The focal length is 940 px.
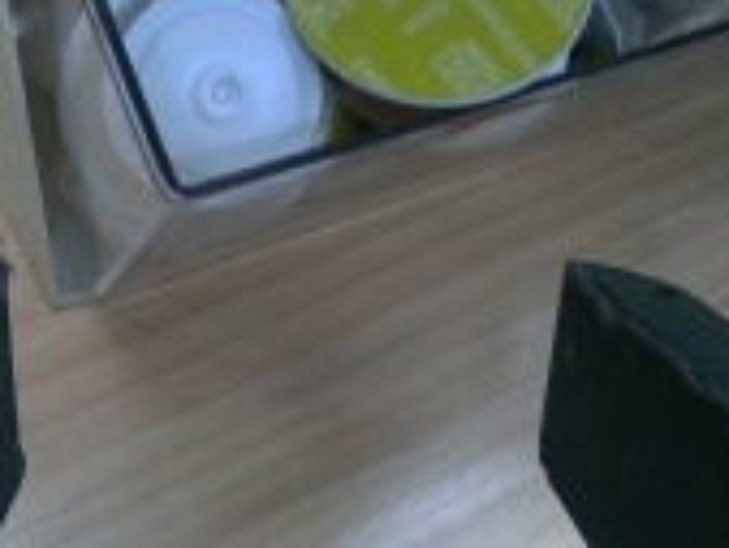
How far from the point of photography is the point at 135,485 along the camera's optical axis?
0.189 m

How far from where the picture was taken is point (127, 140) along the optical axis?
153 millimetres

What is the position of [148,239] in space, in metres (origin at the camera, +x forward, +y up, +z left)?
(0.162, 0.006, 0.038)

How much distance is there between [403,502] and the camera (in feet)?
0.656

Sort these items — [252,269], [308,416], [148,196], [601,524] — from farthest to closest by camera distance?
[252,269] > [308,416] > [148,196] > [601,524]

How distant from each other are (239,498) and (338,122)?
0.261 feet

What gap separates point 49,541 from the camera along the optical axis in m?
0.177

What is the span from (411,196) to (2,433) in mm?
179

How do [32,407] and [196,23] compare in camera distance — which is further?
[32,407]

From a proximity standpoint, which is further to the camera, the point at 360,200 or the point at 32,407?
the point at 360,200

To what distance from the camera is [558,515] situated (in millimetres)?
206

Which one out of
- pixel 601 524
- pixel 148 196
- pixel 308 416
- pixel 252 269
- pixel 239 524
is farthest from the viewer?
pixel 252 269

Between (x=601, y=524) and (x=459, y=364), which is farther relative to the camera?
(x=459, y=364)

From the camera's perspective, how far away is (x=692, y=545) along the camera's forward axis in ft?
0.276

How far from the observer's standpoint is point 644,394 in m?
0.091

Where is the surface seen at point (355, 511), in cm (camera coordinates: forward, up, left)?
(19.6, -5.0, 0.2)

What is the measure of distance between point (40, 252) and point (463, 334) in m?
0.102

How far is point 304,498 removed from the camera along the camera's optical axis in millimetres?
195

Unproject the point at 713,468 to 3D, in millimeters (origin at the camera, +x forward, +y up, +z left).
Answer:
(82, -16, -28)

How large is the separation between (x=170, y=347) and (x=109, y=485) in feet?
0.123

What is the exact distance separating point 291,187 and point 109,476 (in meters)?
0.077

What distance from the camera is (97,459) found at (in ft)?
0.625
